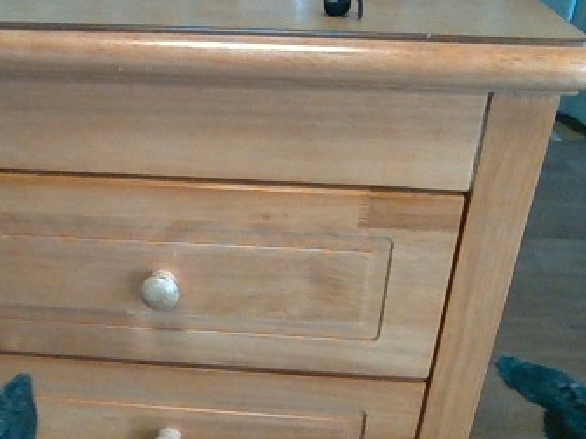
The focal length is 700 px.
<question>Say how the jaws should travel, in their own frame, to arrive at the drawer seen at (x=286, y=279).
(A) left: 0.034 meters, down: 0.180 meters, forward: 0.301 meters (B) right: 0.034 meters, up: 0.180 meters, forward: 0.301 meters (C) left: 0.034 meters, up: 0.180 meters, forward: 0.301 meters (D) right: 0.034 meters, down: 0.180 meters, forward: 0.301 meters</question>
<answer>(D) right: 0.034 meters, down: 0.180 meters, forward: 0.301 meters</answer>
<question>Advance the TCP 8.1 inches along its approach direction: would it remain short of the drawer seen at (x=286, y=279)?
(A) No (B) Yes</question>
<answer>(B) Yes</answer>
